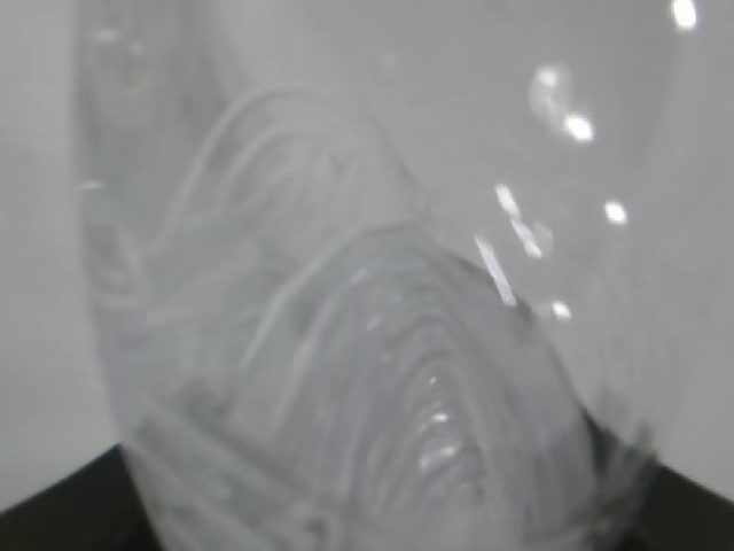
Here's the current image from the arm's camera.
The distance between the lens and point (124, 122) is fourteen inches.
The z-distance from the camera to point (54, 72) is fourteen inches.
Taking depth into account, point (124, 122) and point (94, 444) are eight inches apart.
